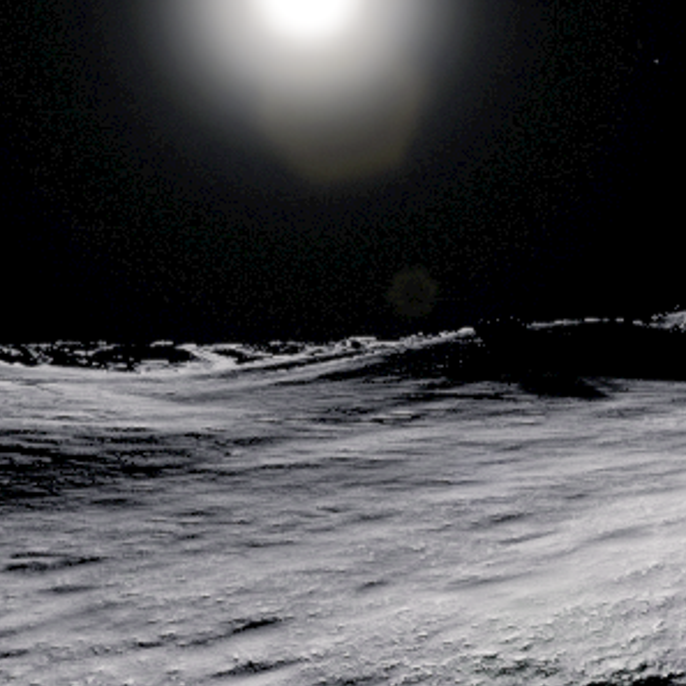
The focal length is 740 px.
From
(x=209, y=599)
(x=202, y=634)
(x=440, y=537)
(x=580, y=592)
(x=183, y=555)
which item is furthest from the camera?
(x=183, y=555)

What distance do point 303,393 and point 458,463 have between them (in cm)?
1372

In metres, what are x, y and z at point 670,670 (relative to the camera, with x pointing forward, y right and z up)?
(4.29, 2.06, -2.07)

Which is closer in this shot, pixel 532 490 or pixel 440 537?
pixel 440 537

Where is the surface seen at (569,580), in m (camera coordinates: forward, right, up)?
(6.53, 2.12, -2.24)

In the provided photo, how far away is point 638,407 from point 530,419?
3.34 meters

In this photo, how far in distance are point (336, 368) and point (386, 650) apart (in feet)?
93.4

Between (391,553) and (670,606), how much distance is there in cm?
426

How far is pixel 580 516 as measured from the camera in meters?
9.42

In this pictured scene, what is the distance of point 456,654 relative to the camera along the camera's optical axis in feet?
17.9

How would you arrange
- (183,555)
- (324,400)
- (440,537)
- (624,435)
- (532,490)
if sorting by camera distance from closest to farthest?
(440,537)
(183,555)
(532,490)
(624,435)
(324,400)

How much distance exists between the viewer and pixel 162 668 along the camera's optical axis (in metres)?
6.61

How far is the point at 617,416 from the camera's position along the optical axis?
1897 cm

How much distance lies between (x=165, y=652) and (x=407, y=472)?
799 cm

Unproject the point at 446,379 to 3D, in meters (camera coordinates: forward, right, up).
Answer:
(27.84, 4.11, -1.55)

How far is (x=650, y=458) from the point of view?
13.1m

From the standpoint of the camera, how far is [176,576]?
942cm

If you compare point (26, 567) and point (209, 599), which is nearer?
point (209, 599)

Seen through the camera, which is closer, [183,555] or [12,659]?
[12,659]

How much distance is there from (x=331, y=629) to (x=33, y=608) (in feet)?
12.9

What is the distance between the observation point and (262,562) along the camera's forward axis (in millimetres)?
9482

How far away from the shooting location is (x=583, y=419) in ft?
62.6

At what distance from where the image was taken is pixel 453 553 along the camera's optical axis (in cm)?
870
